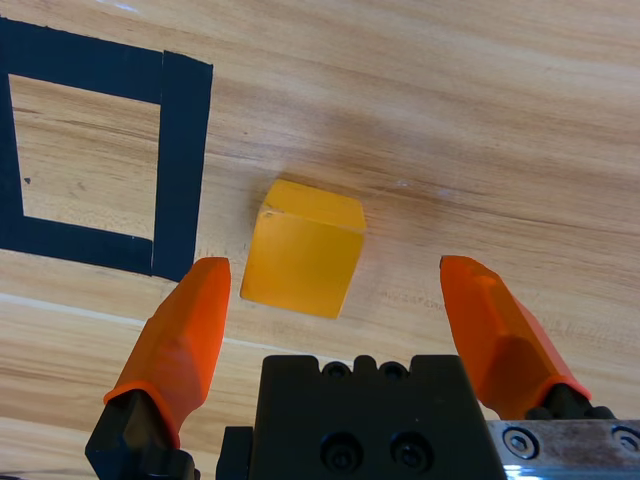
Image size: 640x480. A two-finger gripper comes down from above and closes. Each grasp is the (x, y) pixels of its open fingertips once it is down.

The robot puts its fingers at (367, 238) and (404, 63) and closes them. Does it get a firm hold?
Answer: No

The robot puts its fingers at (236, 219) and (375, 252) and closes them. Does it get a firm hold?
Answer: Yes

